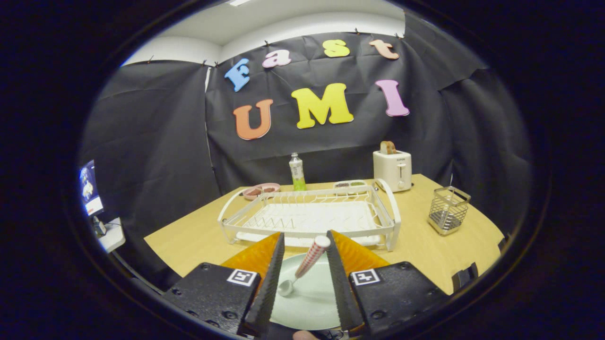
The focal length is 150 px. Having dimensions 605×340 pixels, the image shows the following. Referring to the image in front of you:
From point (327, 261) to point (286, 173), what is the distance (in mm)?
804

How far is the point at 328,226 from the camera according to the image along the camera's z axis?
382 mm

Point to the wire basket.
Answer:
[448,209]

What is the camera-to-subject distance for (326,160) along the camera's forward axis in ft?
3.095

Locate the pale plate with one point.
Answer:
(312, 302)

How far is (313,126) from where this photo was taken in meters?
0.917

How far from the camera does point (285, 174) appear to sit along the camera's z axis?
39.45 inches

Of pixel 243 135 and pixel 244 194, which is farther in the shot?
pixel 243 135

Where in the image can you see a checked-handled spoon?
[305, 265]

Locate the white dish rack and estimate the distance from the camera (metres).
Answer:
(307, 217), 0.455 metres

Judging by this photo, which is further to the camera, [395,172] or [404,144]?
[404,144]

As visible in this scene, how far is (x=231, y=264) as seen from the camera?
2.96 inches

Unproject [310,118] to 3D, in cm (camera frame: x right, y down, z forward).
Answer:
(2.4, -40.6, 90.8)

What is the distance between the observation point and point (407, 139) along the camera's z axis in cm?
81.3

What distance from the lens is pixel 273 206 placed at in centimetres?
57.0

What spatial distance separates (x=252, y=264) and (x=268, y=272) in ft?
0.051

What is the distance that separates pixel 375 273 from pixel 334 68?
3.877ft

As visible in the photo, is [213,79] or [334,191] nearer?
[334,191]

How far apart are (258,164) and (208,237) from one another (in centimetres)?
72.8

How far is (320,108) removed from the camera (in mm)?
883

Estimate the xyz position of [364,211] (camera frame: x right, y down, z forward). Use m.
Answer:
(0.179, 0.134, 0.437)
